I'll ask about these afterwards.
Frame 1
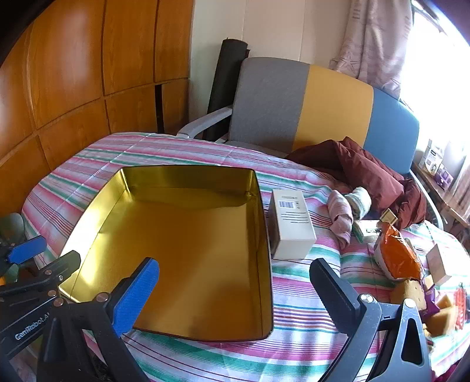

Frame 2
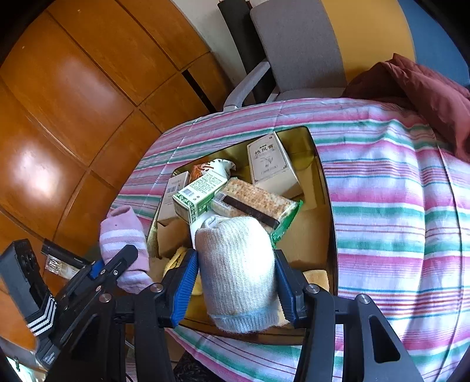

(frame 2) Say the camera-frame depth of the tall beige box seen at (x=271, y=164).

215 mm

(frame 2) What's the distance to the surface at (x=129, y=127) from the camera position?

683 mm

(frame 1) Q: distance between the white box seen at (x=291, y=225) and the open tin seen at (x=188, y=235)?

156 mm

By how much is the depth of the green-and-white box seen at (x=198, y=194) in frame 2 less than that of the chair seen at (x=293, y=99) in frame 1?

554 mm

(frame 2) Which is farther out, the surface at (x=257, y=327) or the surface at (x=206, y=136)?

the surface at (x=206, y=136)

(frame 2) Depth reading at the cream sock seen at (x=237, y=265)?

95 mm

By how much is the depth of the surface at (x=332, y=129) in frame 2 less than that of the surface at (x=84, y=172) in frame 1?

129 mm

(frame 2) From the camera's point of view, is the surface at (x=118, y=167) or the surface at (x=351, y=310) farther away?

the surface at (x=118, y=167)

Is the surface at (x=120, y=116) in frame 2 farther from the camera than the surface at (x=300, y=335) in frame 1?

yes

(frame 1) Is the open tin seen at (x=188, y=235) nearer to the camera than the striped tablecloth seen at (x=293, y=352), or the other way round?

the striped tablecloth

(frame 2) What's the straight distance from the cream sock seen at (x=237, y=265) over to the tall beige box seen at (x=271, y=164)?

152 mm

